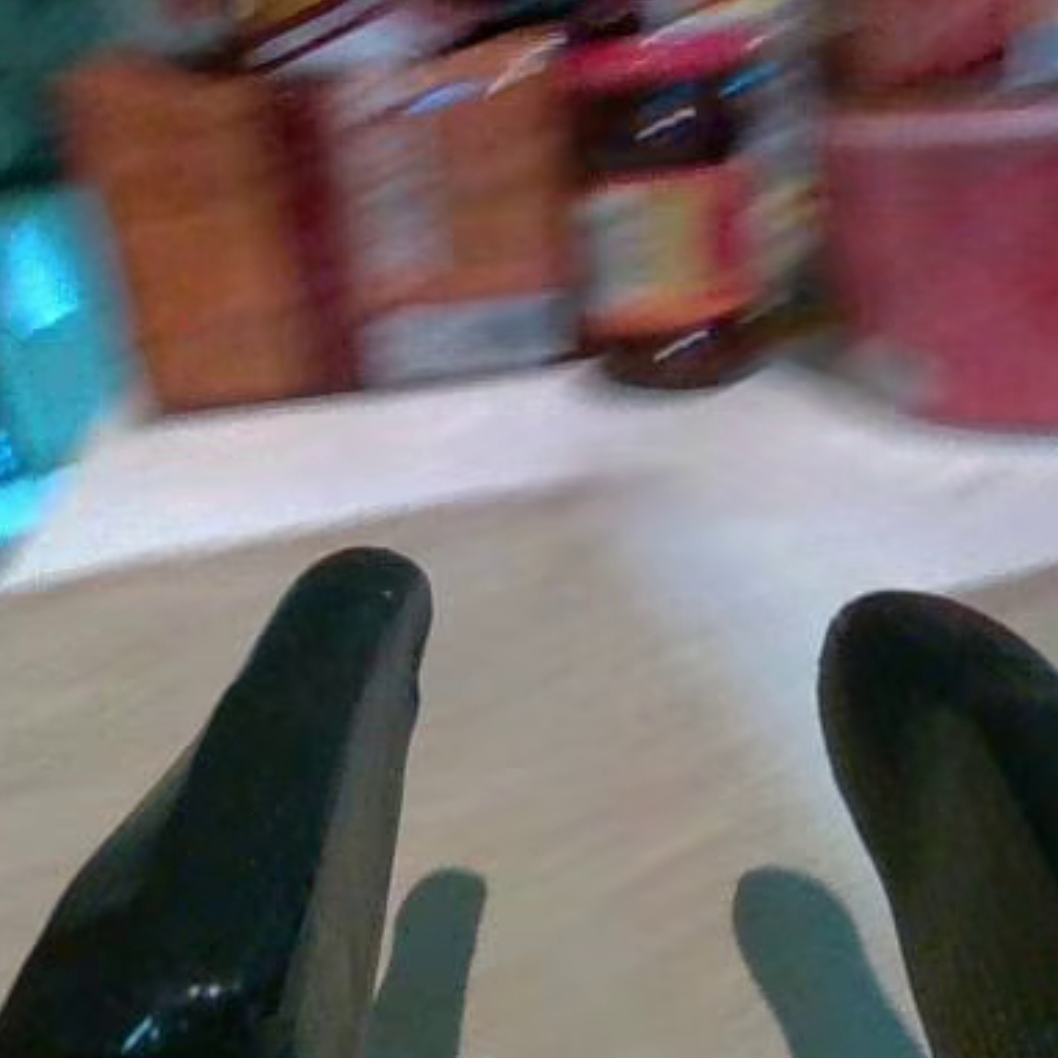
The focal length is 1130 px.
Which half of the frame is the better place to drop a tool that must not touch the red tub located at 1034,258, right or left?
left
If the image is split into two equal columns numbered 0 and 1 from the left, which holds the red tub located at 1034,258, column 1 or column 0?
column 1
